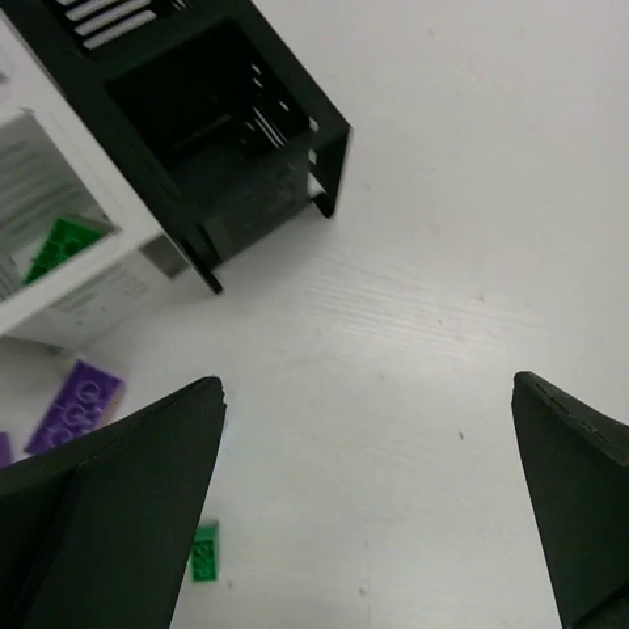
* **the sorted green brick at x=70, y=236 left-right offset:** left: 7.5 inches
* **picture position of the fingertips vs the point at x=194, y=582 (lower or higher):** higher
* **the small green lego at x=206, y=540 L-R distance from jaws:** left: 4.3 inches
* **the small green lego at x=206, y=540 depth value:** 13.0 inches
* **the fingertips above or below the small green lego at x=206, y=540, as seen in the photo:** above
